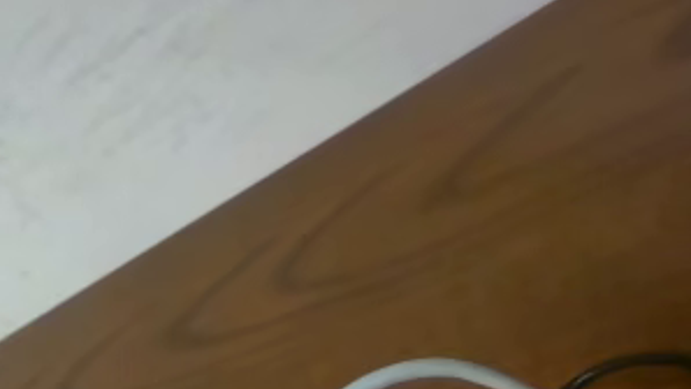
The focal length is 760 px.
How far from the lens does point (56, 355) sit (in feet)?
1.842

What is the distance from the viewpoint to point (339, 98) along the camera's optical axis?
0.509m

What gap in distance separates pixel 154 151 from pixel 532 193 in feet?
0.852

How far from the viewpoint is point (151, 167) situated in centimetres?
52.7

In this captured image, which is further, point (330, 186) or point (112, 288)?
point (112, 288)

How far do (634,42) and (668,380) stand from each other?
19.2 centimetres

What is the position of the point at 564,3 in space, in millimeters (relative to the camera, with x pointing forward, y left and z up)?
(469, -122, 108)

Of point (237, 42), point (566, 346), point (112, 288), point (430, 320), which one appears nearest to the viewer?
point (566, 346)

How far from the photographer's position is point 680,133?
36.4 centimetres

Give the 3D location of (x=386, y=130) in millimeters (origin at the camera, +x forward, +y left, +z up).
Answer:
(493, -23, 39)

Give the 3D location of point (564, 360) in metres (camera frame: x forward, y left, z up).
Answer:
(0.322, -0.089, -0.069)

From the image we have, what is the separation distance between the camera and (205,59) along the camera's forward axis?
0.480 m

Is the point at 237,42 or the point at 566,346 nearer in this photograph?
the point at 566,346

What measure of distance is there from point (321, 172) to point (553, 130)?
6.14 inches

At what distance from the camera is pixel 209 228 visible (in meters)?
0.544

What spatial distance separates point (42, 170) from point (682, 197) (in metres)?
0.397

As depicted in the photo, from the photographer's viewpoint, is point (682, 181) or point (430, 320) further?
point (430, 320)

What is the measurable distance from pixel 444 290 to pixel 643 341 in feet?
0.327

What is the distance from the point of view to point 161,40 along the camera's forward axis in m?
0.468

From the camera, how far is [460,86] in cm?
47.7

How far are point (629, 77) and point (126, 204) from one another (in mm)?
338

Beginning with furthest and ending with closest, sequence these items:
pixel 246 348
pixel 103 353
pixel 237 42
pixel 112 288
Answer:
pixel 112 288 > pixel 103 353 > pixel 237 42 > pixel 246 348

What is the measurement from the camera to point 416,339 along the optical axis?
1.220 ft
